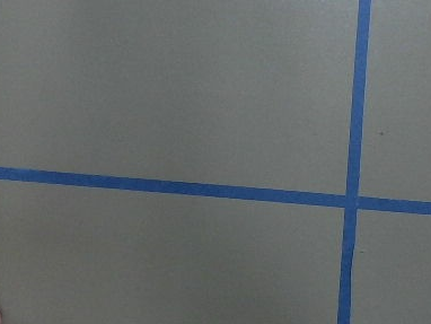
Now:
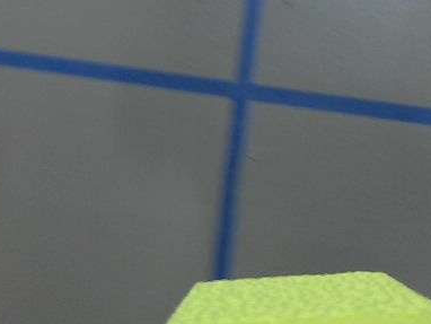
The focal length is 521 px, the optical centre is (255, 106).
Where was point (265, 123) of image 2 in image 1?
[397, 238]
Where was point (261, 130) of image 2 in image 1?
[394, 244]
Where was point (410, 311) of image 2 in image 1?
out of view
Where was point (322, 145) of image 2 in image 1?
out of view
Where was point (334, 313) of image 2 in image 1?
out of view
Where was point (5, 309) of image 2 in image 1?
out of view
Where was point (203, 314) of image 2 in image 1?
out of view
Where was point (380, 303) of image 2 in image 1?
out of view
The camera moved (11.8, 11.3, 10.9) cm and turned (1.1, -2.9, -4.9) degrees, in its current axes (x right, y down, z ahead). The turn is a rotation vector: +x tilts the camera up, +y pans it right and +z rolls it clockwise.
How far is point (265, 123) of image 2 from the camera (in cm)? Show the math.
Same point in image 1: (397, 238)
Lens distortion: small
Without the rotation = (397, 238) rotated by (-1.1, 2.9, 4.9) degrees = (414, 264)
Shift in x = 414 - 265 = 149 px
Pixels from centre = 414 - 255 = 159 px
Depth = (focal length · move right - pixels from centre · move ahead) / shift = (521 · 11.8 - 159 · 10.9) / 149 = (6147.8 - 1733.1) / 149 = 4414.7 / 149 = 29.6 cm
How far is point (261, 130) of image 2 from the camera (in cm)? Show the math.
Same point in image 1: (394, 244)
Lens distortion: small
Without the rotation = (394, 244) rotated by (-1.1, 2.9, 4.9) degrees = (410, 270)
Shift in x = 410 - 261 = 149 px
Pixels from centre = 410 - 255 = 155 px
Depth = (focal length · move right - pixels from centre · move ahead) / shift = (521 · 11.8 - 155 · 10.9) / 149 = (6147.8 - 1689.5) / 149 = 4458.3 / 149 = 29.9 cm
